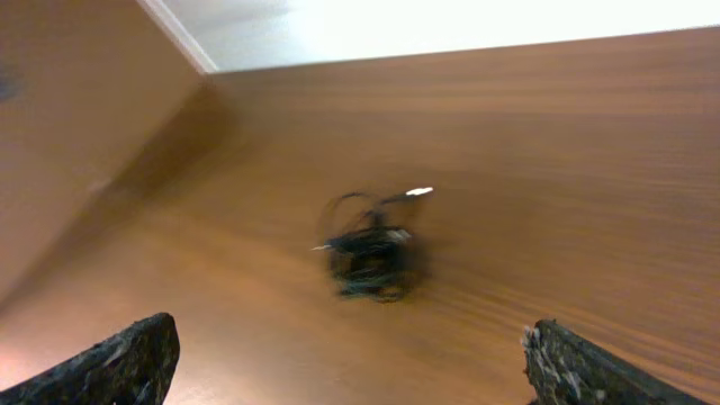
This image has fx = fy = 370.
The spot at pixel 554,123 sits 432 millimeters from the camera.
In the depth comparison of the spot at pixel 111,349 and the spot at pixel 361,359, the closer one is the spot at pixel 111,349.
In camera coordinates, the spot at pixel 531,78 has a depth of 493 millimeters.
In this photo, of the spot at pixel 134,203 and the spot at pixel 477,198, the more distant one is the spot at pixel 134,203.
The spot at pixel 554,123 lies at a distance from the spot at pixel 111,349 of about 474 millimeters.
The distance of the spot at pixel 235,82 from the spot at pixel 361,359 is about 789 millimeters.
